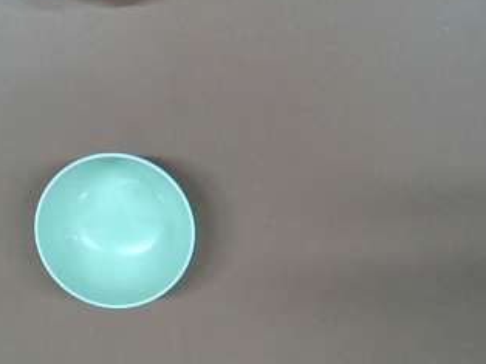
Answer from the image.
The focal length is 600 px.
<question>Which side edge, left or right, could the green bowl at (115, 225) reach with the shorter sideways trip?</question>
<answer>left</answer>
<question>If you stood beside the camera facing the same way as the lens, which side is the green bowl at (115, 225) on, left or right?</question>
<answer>left</answer>
